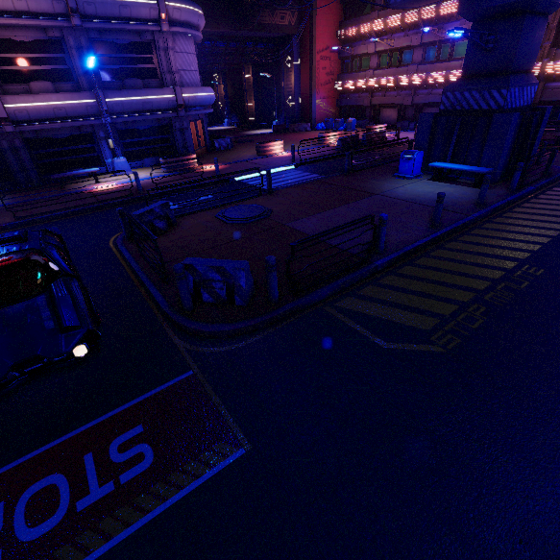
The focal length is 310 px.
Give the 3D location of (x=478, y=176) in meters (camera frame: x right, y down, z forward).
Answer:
(8.22, -4.29, 12.86)

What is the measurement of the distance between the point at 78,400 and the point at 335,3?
41.9 m

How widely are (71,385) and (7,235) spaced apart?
3.58 metres

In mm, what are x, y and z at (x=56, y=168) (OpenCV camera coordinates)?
(-14086, -7005, 19156)

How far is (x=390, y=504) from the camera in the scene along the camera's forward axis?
3.52 m

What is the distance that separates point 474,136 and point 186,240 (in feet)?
42.8

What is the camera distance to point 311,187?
14.7 meters

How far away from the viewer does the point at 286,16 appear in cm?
3150

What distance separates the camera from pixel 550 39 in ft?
69.7

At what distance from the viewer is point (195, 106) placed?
71.8ft

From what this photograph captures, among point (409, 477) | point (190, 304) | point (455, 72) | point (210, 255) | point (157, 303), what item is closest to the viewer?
point (409, 477)

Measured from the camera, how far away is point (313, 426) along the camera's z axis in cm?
439

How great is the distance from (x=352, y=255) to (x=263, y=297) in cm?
250

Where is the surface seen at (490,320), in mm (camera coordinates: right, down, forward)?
(4168, 801, 6156)

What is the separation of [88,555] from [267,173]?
42.5 feet

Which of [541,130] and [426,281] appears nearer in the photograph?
[426,281]

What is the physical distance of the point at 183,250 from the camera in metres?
9.34

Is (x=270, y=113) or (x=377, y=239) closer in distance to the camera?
(x=377, y=239)

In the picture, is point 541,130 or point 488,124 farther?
point 541,130

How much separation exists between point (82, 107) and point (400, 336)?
842 inches

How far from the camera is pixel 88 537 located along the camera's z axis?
11.1 ft

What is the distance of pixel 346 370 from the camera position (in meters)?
5.24

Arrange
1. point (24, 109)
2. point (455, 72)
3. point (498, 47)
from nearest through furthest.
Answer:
1. point (498, 47)
2. point (24, 109)
3. point (455, 72)
